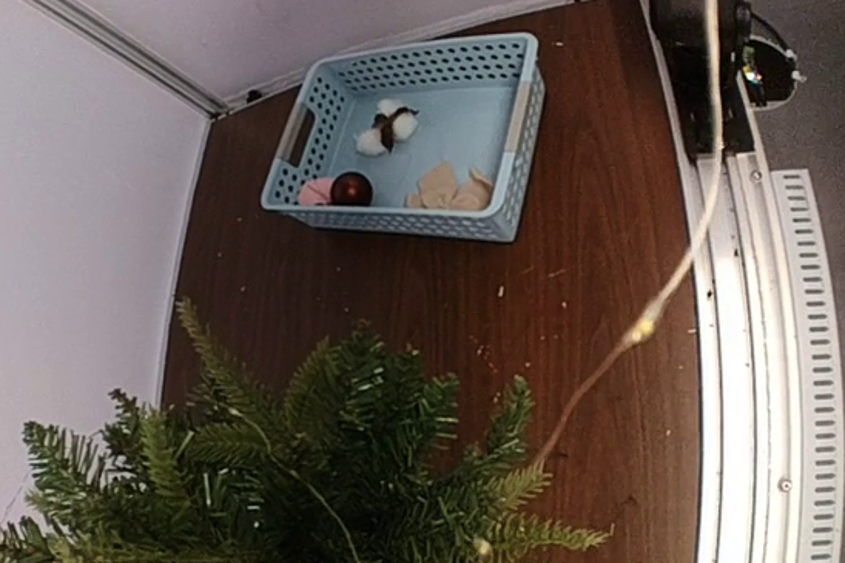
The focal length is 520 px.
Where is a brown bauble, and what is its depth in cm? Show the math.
Location: (352, 190)
Edge pixels: (332, 187), (372, 189)
Apparent size = √((372 − 332)² + (189 − 187)²) = 40 px
Actual size ≈ 4.5 cm
Distance = focal length × actual size / apparent size = 520 × 4.5 / 40 = 58.5 cm
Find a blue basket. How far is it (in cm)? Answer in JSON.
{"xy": [475, 90], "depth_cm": 55.9}
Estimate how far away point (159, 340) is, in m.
0.76
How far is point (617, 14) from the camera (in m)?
0.50
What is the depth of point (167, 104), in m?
0.77
